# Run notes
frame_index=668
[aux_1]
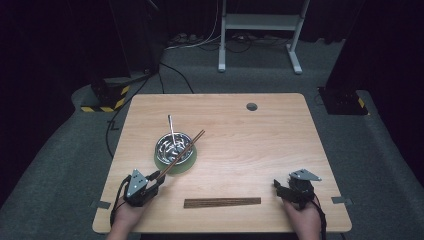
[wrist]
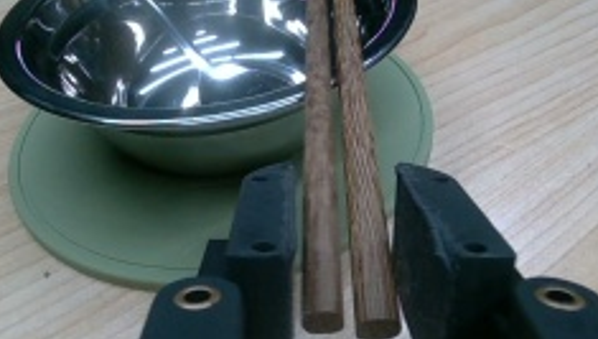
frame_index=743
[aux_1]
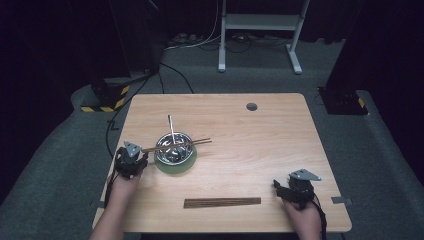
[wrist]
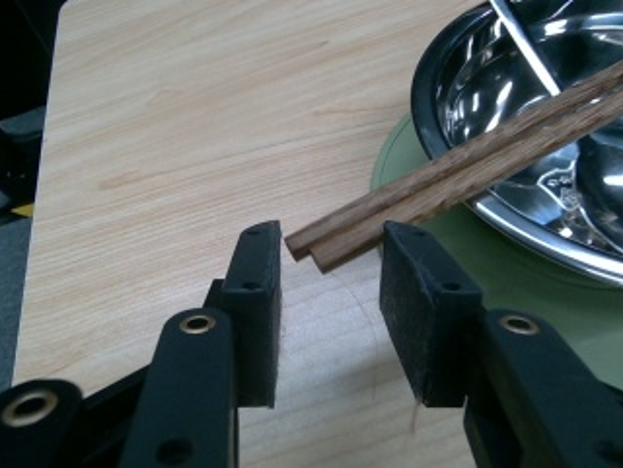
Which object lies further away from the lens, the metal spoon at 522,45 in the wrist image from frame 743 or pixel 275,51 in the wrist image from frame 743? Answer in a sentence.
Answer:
Pixel 275,51 in the wrist image from frame 743 is more distant.
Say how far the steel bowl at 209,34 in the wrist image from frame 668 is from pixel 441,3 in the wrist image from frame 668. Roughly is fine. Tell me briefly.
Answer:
Roughly 12 centimeters in a straight line.
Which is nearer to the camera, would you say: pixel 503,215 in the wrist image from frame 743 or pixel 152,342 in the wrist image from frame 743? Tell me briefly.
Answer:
Pixel 503,215 in the wrist image from frame 743.
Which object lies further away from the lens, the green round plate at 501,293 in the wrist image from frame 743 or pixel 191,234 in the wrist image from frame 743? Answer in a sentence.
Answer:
Pixel 191,234 in the wrist image from frame 743 sits farther back.
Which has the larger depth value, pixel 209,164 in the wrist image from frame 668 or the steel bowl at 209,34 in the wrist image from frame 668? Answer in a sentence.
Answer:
The steel bowl at 209,34 in the wrist image from frame 668 sits farther back.
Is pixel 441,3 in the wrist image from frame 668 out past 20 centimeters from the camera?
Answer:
yes
